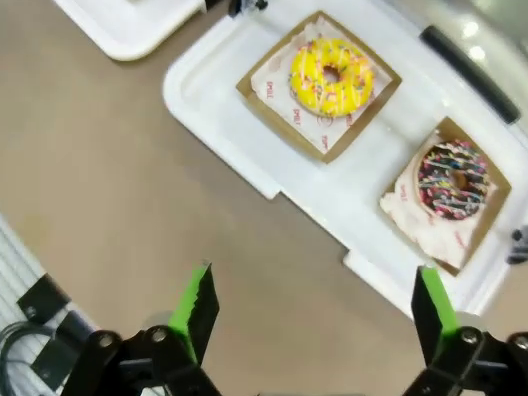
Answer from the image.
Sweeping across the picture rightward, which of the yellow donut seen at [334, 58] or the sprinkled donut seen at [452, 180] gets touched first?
The yellow donut.
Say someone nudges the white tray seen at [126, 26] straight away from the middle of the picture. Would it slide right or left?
Left.
